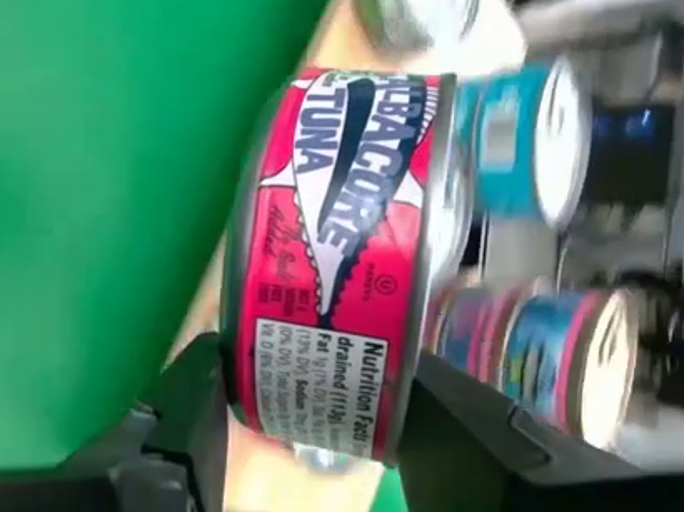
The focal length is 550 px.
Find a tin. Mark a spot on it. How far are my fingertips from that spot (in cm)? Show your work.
Where the fingertips would meet: pixel (315, 360), depth ≈ 10.9 cm
Tin: pixel (351, 225), depth ≈ 8.2 cm
Forward = object depth − fingertip depth = 8.2 − 10.9 = -2.7 cm
Right of the fingertips ≈ 0.3 cm
Down from the fingertips ≈ -2.5 cm
Straight-line distance = √(forward² + right² + down²) = √((-2.7)² + 0.3² + (-2.5)²) = 3.7 cm
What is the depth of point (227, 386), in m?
0.080
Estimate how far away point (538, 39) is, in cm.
248.0
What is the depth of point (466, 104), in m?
0.278
